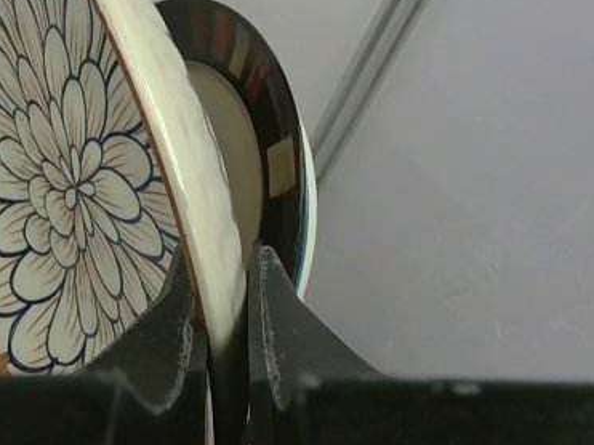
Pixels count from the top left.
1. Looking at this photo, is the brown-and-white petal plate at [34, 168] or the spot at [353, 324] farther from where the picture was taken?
The spot at [353, 324].
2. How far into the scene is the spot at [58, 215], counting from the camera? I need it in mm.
208 mm.
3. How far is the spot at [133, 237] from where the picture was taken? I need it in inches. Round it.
7 in.
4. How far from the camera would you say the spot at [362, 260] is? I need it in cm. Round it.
72 cm.
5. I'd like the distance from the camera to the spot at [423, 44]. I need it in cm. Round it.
61 cm.
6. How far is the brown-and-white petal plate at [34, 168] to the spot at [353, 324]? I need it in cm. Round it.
58 cm.
